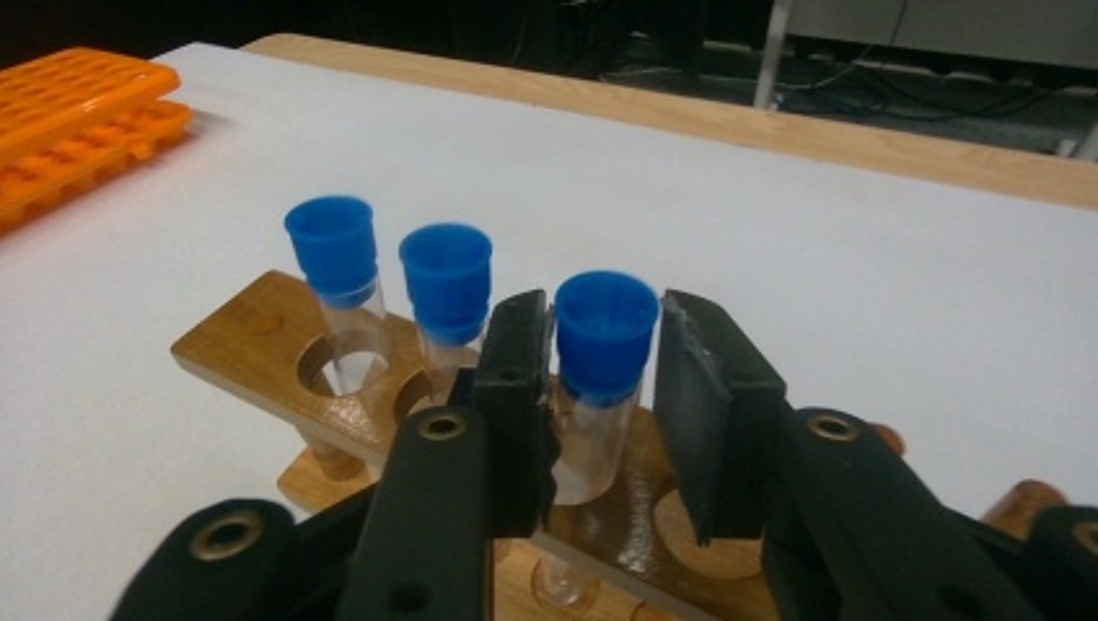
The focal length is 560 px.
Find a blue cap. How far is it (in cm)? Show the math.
Position in the image: (444, 249)
Endpoints: (407, 283), (490, 283)
Size in the image = 490 - 407 = 83 px
Real size ≈ 1.4 cm
Distance = focal length * real size / size in the image = 560 * 1.4 / 83 = 9.4 cm
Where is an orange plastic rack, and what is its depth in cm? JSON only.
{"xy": [89, 122], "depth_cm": 34.9}
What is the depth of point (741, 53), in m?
1.953
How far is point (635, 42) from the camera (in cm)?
203.4
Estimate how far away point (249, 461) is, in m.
0.214
